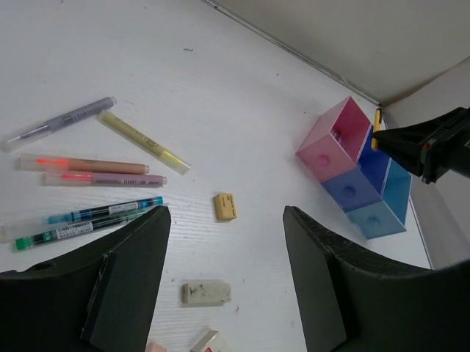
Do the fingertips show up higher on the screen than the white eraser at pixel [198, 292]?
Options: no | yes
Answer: yes
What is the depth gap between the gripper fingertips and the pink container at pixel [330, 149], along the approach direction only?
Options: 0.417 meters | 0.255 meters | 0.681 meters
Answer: 0.255 meters
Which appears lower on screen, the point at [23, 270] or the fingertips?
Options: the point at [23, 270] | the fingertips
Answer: the point at [23, 270]
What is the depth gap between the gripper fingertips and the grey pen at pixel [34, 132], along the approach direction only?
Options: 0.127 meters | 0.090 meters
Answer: 0.127 meters
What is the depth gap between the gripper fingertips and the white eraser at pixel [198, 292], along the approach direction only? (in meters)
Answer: 0.017 meters.
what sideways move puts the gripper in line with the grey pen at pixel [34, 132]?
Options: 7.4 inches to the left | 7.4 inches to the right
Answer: 7.4 inches to the left
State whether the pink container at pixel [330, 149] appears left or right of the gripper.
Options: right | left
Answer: right
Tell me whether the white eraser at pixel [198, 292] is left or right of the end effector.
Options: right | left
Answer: left
